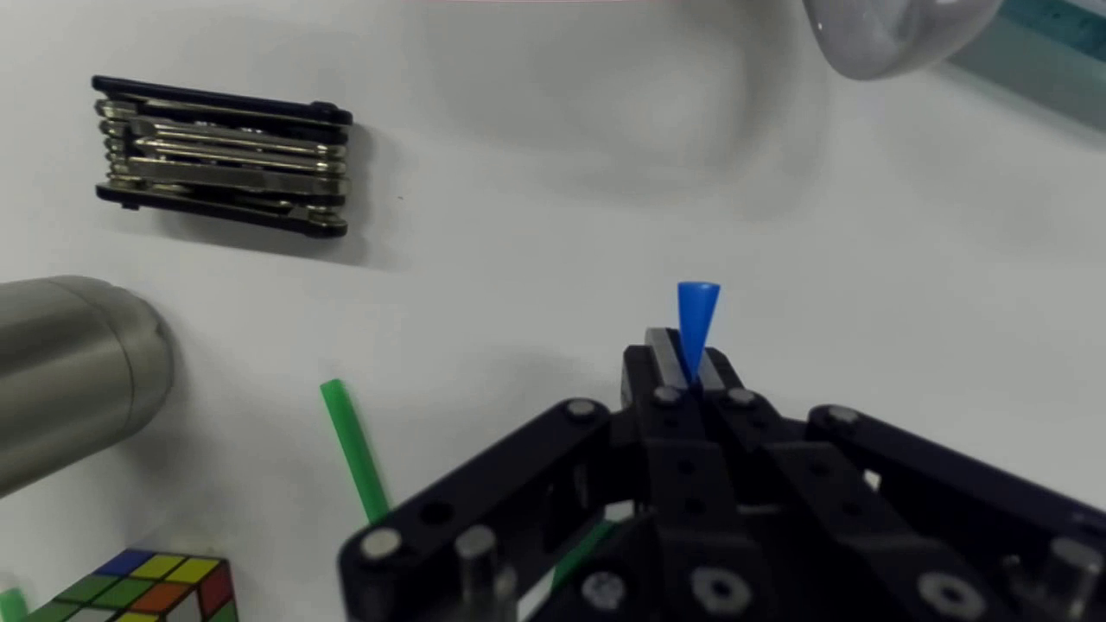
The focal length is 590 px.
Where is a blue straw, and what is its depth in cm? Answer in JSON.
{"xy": [696, 302], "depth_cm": 14.9}
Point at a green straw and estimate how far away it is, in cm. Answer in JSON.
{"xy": [355, 450], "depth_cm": 23.7}
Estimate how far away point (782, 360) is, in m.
0.207
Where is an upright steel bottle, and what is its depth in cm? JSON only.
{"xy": [74, 371], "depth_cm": 20.1}
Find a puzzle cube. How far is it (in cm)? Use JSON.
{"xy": [160, 588], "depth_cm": 24.4}
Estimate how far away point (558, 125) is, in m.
0.202
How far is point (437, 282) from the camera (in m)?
0.221
